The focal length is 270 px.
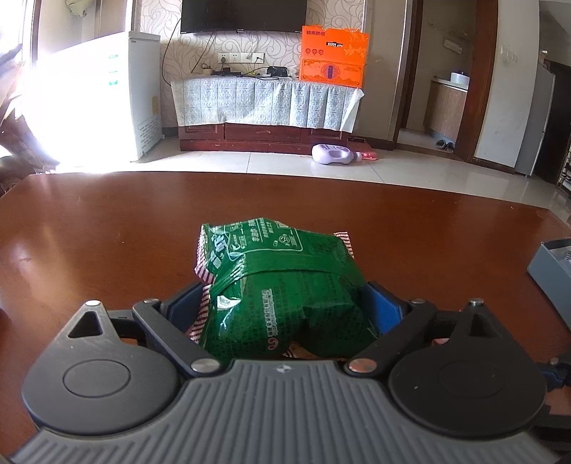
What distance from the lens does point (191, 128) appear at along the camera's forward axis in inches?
65.96

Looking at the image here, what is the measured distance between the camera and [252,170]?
1.54m

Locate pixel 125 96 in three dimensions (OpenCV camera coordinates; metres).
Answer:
(-0.996, -0.786, 1.292)

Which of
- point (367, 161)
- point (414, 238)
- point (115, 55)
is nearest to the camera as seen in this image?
point (414, 238)

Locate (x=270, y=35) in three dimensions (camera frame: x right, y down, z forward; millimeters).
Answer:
(-112, -1435, 1659)

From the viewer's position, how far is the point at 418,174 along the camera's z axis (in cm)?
172.2

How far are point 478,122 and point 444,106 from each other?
0.71 metres

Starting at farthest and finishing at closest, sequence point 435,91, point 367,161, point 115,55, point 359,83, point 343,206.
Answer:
point 435,91
point 367,161
point 359,83
point 115,55
point 343,206

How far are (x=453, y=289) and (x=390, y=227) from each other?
0.11 meters

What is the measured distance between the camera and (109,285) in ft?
0.62

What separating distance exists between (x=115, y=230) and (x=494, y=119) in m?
3.15

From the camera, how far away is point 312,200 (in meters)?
0.34

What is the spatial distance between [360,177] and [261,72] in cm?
112.9

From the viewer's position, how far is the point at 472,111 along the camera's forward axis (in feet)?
6.64

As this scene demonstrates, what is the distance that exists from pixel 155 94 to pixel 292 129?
1.11 m

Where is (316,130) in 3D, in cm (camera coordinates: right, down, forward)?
(21.3, -62.6, 171.9)

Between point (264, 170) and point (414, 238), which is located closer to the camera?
point (414, 238)

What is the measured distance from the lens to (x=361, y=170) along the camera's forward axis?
1.67m

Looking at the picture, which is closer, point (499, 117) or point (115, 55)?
point (115, 55)

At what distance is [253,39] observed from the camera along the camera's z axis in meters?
1.67

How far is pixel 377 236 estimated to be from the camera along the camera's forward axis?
287 mm

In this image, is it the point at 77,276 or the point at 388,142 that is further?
the point at 388,142

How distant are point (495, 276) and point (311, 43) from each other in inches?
64.68
